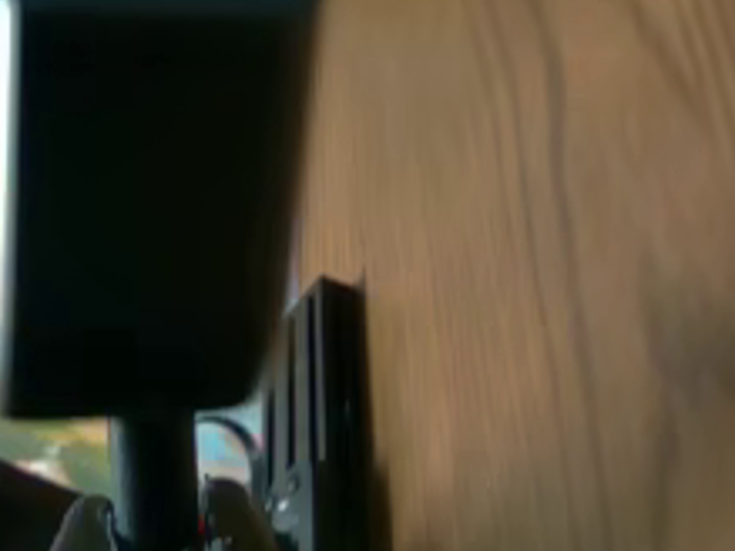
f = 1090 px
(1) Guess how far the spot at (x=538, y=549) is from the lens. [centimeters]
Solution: 37.5 centimeters
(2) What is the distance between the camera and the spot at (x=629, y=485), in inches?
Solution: 13.8 inches
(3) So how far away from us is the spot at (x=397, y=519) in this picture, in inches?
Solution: 17.8 inches
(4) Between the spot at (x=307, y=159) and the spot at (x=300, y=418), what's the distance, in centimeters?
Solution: 20.9 centimeters
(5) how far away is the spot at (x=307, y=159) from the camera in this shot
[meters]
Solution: 0.669 meters
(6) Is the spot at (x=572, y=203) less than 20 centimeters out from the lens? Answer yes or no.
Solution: no
